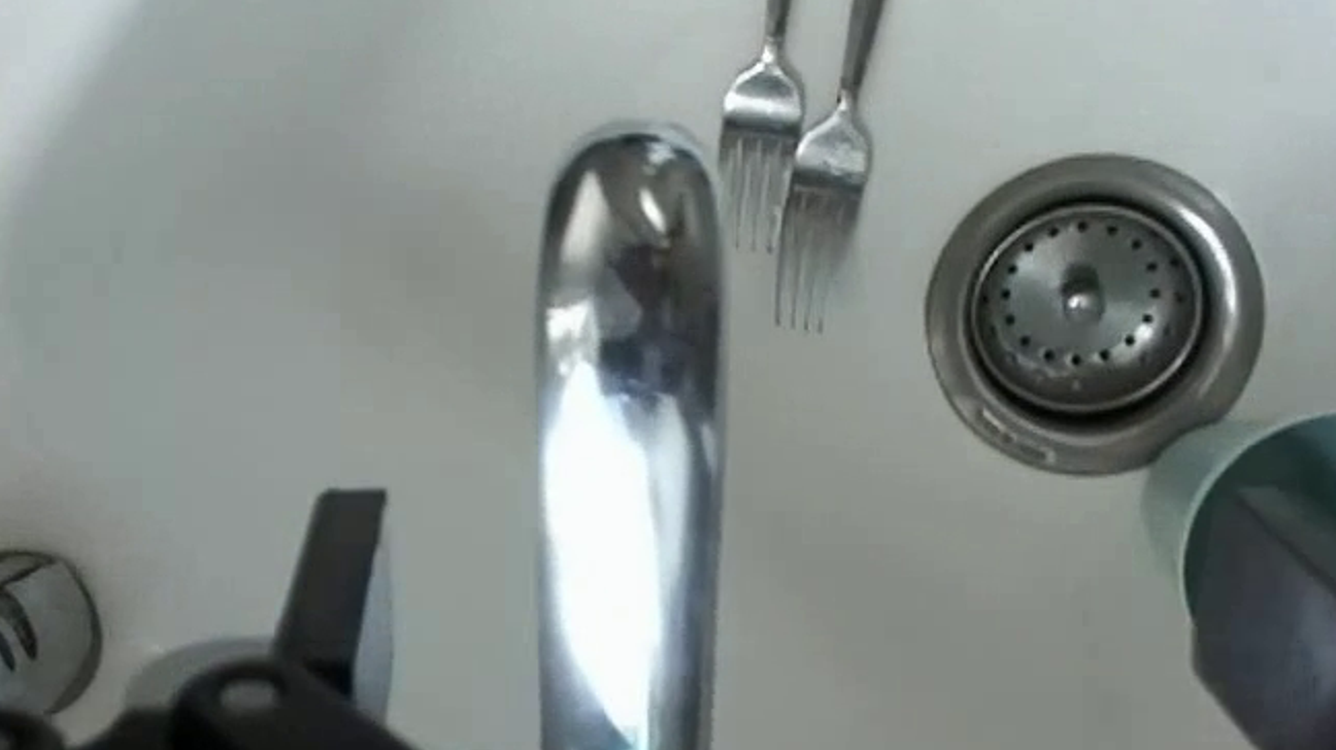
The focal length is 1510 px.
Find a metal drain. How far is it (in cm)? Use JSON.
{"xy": [1095, 293], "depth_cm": 55.1}
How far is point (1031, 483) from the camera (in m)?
0.56
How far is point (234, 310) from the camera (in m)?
0.54
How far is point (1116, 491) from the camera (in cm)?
55.6
